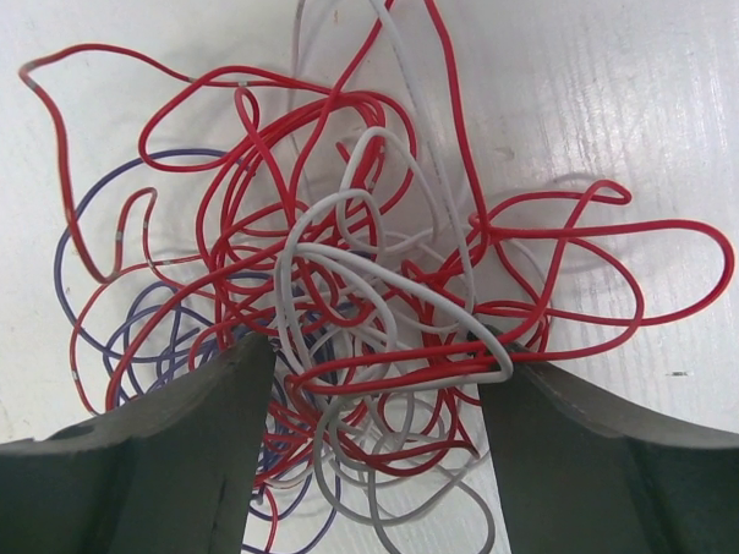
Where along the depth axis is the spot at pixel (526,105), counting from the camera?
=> Depth: 12.9 centimeters.
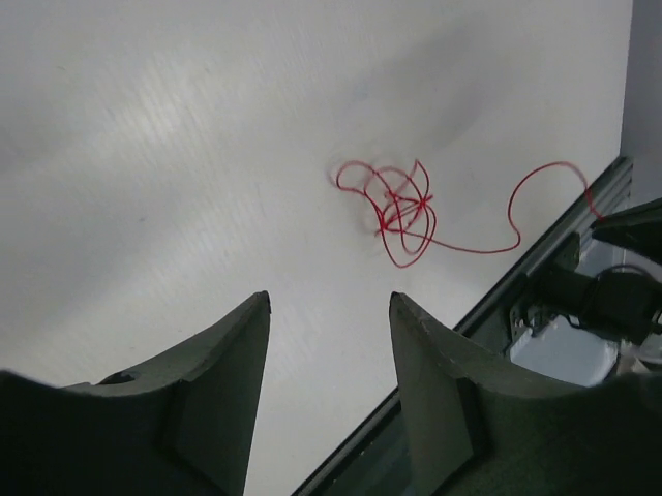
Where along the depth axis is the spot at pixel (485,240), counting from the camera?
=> Depth: 45.8 centimeters.
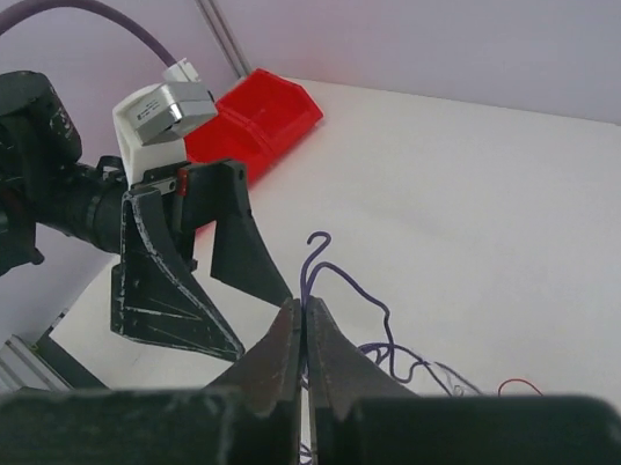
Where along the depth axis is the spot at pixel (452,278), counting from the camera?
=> Depth: 61.3 centimeters.
